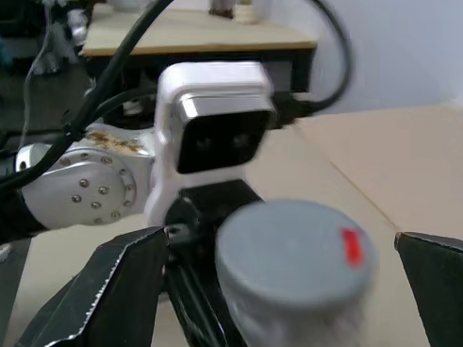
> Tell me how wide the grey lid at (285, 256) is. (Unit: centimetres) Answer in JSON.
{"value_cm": 4.3}
